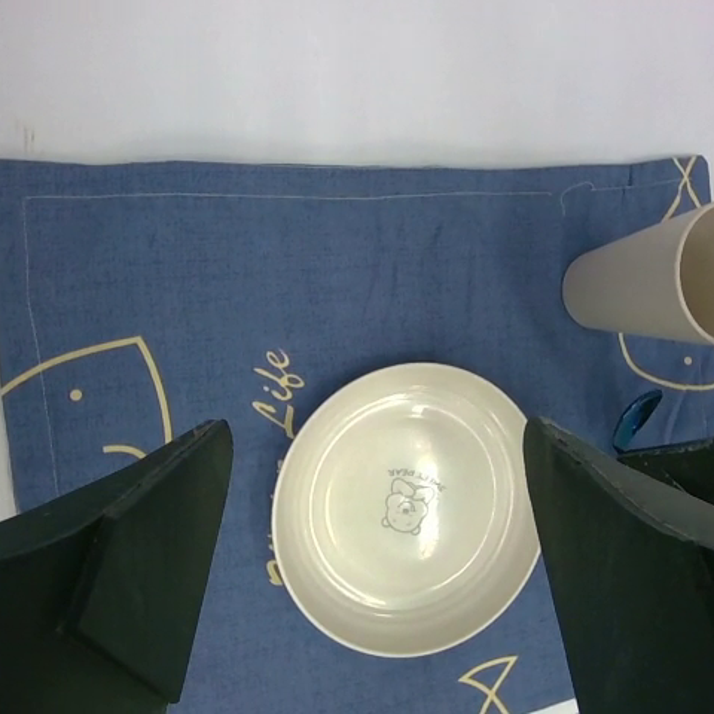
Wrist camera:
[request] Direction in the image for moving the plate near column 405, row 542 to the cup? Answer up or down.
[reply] Up.
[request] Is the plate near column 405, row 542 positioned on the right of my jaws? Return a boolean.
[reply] True
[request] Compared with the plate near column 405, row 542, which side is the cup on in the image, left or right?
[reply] Right.
